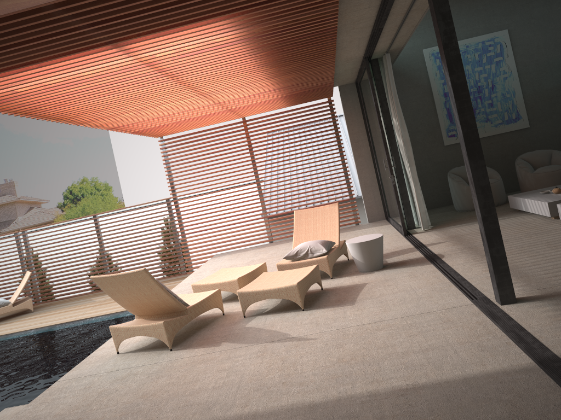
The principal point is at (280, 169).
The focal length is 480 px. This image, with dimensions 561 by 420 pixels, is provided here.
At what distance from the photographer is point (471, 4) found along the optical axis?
392 inches

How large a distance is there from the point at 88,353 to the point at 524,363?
17.3 ft

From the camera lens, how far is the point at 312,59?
20.8 feet

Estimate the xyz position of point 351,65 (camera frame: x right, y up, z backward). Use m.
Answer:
(1.22, 1.79, -8.29)

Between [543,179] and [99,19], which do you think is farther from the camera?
[543,179]

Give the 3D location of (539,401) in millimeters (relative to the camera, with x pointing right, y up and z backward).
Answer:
(1300, -1166, -2427)

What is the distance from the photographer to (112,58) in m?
4.53

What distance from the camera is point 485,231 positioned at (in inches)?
149

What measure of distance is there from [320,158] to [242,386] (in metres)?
12.5

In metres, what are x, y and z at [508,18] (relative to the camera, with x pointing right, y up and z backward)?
(4.66, 3.09, -9.89)

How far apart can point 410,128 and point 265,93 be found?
3.60m

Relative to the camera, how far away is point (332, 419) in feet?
8.83

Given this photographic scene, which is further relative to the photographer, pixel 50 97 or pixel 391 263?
pixel 391 263

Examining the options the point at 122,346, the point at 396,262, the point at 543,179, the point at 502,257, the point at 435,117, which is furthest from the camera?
the point at 435,117

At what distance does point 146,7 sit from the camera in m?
3.47

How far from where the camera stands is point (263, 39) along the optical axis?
495cm

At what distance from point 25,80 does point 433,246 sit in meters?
5.18

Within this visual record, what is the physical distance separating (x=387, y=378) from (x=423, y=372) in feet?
0.74

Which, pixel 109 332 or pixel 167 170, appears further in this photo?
pixel 167 170

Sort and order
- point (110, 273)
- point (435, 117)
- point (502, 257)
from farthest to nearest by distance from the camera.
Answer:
point (110, 273)
point (435, 117)
point (502, 257)

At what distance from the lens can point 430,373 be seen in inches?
117

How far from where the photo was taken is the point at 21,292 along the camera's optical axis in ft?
33.0

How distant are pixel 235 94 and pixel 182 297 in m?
3.38
